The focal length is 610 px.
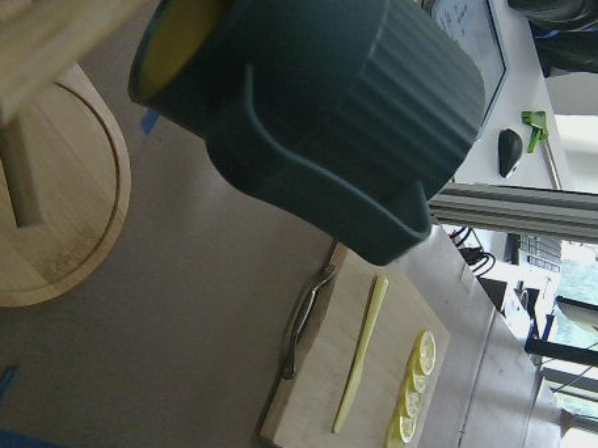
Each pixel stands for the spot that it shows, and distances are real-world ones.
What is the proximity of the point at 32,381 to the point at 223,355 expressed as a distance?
168 mm

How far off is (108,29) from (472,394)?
102.2cm

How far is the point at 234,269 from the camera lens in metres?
0.51

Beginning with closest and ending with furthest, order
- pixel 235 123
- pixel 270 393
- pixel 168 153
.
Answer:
pixel 235 123, pixel 168 153, pixel 270 393

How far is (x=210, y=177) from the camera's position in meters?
0.48

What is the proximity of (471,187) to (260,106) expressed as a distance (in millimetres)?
578

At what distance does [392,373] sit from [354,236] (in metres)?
0.59

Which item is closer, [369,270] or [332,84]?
[332,84]

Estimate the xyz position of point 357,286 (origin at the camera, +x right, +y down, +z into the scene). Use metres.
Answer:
(0.062, 0.066, 0.650)

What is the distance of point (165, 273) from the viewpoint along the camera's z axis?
45.2cm

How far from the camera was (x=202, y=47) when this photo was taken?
165mm

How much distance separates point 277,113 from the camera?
0.581 feet

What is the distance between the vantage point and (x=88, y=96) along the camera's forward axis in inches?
14.70

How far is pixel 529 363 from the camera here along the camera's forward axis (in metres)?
1.30

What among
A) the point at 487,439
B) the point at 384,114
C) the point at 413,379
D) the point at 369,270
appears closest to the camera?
the point at 384,114

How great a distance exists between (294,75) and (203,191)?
0.31 m

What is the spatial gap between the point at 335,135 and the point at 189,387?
1.160 feet

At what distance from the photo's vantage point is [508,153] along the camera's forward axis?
130.4 centimetres

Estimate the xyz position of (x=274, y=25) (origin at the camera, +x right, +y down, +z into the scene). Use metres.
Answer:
(-0.007, -0.054, 0.164)

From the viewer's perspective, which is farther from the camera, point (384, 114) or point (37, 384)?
point (37, 384)

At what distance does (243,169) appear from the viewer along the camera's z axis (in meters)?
0.17

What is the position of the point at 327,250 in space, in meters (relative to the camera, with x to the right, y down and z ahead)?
(0.029, 0.027, 0.623)

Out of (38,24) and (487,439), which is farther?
(487,439)
